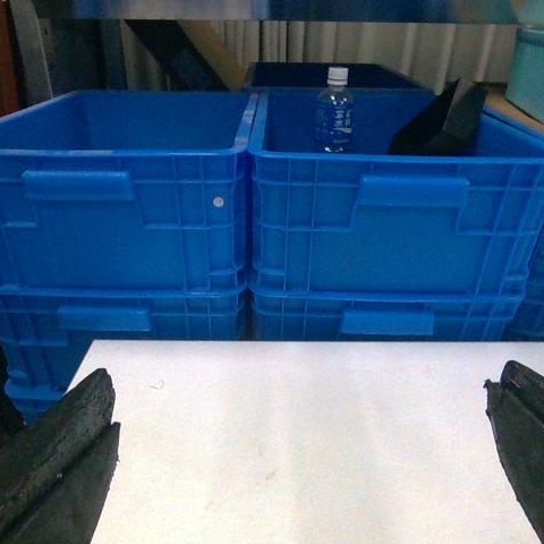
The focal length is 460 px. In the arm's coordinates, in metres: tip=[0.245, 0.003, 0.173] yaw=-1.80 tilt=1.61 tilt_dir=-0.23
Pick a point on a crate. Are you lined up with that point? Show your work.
Crate: at (95, 189)
Going straight down, the gripper lands: below the image
Offset right in the image ≈ -0.167 m
Offset up in the image ≈ 0.340 m
Image right, in the arm's axes = (cos(yaw), sin(yaw)) = (cos(-1.80), sin(-1.80)) = (-0.227, -0.974)
Image up, in the arm's axes = (-sin(yaw), cos(yaw)) = (0.974, -0.227)
Move = offset right × image right + offset up × image up = -0.167 × (-0.227, -0.974) + 0.340 × (0.974, -0.227) = (0.369, 0.085) m
Target = tip + move = (0.245, 0.003) + (0.369, 0.085) = (0.614, 0.088) m
Length of the move = √(0.369² + 0.085²) = 0.379 m
Lined up (within 0.02 m)? 0.379 ≥ 0.02, so no
